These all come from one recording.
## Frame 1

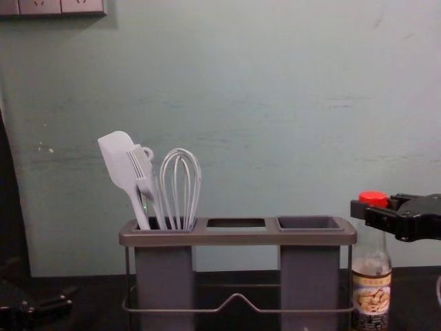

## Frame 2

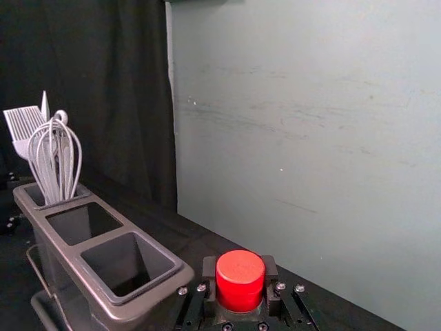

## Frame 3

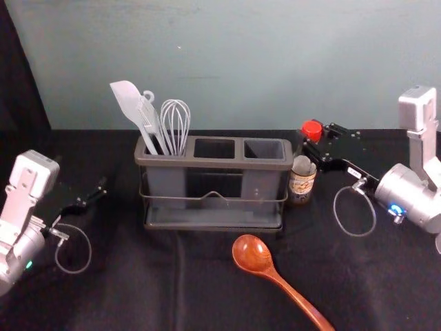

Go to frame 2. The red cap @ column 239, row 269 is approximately 2.4 cm in width.
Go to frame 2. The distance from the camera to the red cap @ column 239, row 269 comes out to 13.3 cm.
